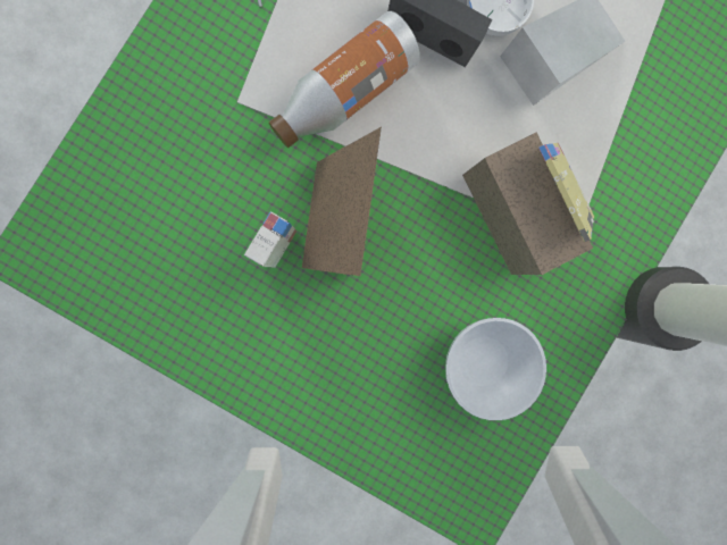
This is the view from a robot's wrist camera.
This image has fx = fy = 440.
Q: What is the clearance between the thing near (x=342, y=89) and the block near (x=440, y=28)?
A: 0.01 m.
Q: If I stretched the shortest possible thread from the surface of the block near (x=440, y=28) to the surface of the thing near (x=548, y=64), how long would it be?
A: 0.03 m.
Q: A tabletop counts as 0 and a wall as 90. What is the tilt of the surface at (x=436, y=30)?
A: 90°.
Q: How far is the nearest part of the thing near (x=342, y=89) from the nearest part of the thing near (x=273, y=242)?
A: 0.07 m.
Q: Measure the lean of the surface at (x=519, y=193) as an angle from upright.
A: 90°.
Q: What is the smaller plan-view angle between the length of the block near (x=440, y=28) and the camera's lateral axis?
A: 26°.
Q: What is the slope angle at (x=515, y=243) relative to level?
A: 90°.
